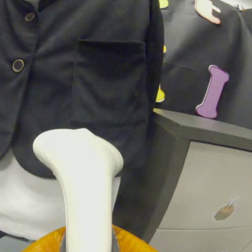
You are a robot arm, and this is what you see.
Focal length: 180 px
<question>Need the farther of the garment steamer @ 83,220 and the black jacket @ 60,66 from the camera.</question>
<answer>black jacket</answer>
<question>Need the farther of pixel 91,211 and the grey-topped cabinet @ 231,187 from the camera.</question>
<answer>grey-topped cabinet @ 231,187</answer>
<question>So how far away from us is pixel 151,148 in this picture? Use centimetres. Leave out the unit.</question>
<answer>26.1</answer>
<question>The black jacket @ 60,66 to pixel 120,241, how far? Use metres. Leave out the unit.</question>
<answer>0.251</answer>
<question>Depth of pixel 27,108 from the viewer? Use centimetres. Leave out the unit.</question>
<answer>23.2</answer>
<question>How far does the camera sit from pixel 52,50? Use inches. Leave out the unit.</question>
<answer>9.2</answer>
